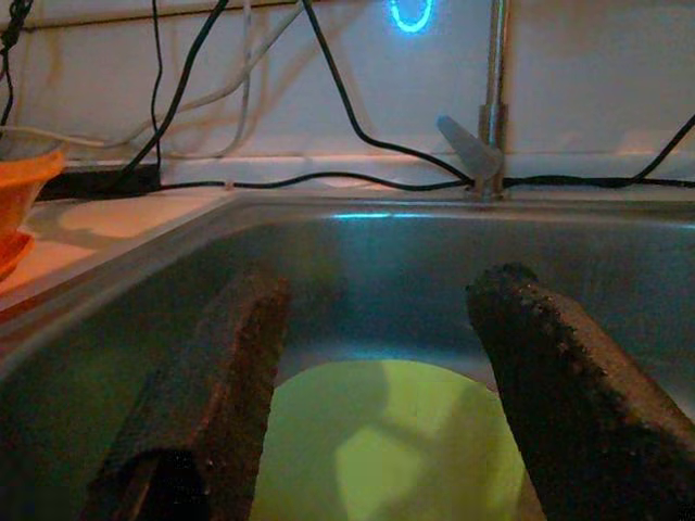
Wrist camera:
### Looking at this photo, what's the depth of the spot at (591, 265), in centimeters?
It's roughly 37.6 cm from the lens.

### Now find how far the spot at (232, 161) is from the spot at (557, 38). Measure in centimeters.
approx 36.9 cm

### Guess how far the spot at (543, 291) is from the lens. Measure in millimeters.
About 79 mm.

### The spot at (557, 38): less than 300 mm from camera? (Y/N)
N

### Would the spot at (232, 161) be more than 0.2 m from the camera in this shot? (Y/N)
Y

